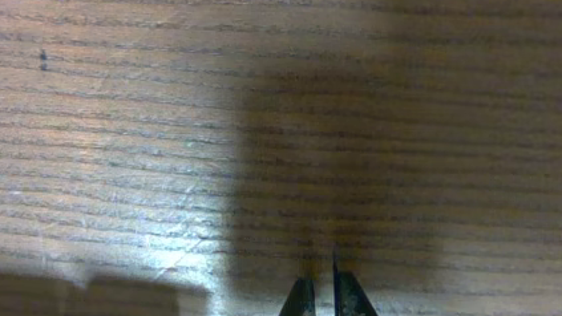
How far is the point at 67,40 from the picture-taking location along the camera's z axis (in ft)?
0.322

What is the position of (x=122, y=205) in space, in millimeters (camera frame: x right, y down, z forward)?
(-36, 11, 103)

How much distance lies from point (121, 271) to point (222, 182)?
0.109ft

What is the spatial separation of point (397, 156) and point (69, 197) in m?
0.076

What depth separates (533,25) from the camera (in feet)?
0.286

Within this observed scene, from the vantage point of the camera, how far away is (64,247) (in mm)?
106

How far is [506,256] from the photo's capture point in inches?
3.75

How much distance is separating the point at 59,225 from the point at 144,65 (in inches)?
1.70

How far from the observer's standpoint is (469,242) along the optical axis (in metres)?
0.096

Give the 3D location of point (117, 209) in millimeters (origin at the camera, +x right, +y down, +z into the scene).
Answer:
(-38, 12, 103)

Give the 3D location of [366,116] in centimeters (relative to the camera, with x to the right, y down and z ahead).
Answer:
(1.9, -0.9, 9.4)

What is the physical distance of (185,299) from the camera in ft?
0.345

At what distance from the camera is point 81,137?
0.101 m

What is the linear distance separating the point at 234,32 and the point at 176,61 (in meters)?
0.014

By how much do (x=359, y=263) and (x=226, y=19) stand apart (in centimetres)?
6.2

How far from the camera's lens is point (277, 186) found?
9.8 cm

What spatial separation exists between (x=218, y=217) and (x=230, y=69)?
34mm

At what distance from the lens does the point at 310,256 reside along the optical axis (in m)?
0.100
